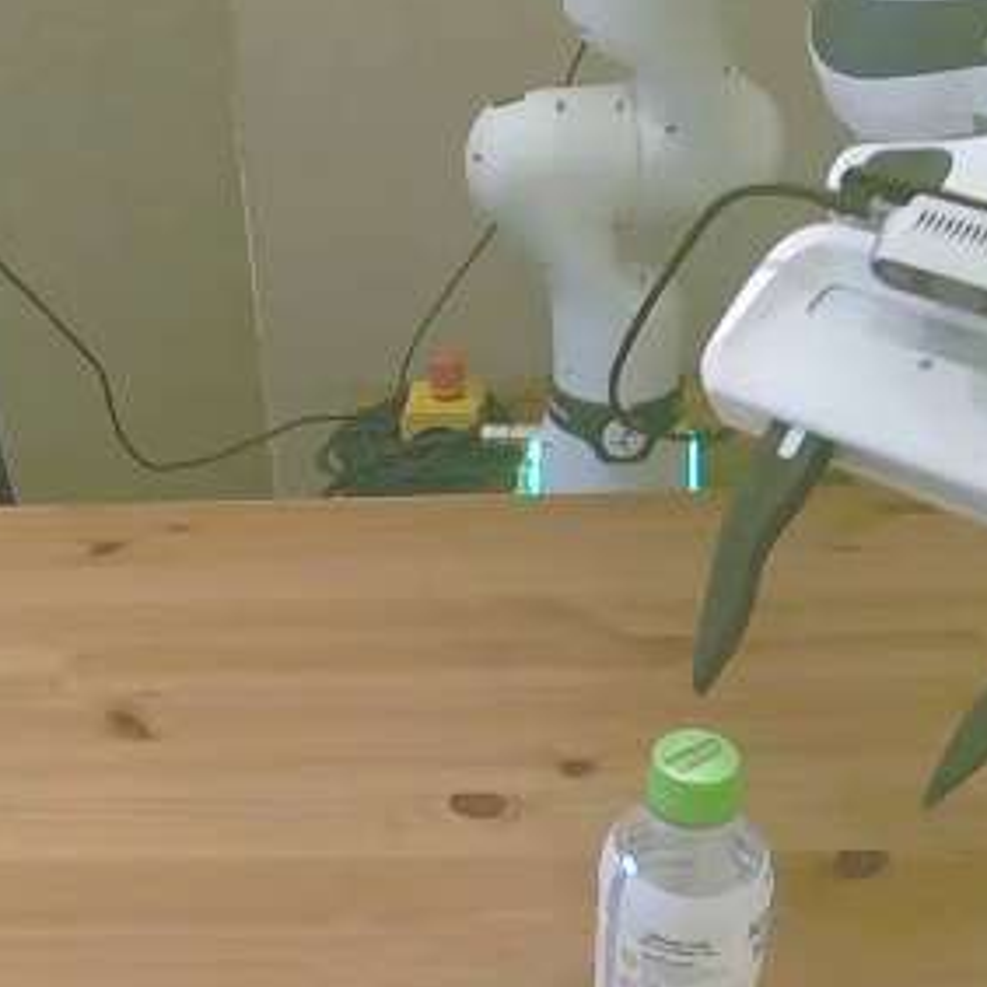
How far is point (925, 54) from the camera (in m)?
0.492
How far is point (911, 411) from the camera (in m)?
0.470
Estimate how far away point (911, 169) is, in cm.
48.3
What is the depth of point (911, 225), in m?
0.479
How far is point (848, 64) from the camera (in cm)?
51.4
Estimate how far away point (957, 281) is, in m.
0.481
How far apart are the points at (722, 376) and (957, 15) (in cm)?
14.7
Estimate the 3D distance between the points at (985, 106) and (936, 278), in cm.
7.2
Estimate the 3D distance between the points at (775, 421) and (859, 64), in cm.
14.0
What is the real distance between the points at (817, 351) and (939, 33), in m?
0.120
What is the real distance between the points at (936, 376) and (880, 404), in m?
0.020
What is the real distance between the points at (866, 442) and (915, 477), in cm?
3.0
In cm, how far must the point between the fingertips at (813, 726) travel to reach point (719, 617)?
4.9
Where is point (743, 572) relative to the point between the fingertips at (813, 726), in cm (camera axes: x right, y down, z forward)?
-2.0, -5.3, 1.7
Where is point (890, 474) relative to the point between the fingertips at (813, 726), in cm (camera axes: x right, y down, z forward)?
3.6, -8.9, 2.9
